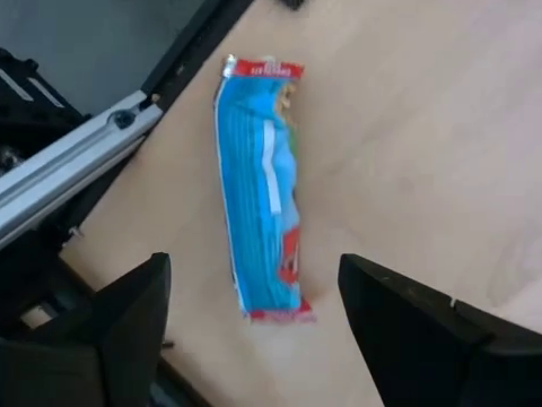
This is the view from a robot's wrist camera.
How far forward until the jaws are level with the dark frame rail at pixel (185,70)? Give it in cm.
About 10.7 cm.
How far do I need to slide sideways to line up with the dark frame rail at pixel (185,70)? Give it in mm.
29 mm left.
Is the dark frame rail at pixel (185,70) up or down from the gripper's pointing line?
Up.
